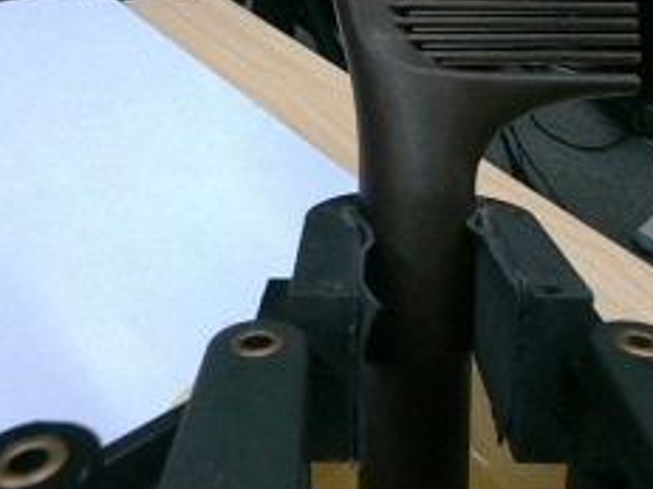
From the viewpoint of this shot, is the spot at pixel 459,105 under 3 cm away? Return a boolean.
false
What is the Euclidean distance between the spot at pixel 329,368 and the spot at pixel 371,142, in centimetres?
approximately 2.9 cm
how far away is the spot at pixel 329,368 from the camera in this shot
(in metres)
approximately 0.070 m
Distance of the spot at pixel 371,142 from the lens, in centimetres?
approximately 8.0 cm
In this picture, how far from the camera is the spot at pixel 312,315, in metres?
approximately 0.068 m
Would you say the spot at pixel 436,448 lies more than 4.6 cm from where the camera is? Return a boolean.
true
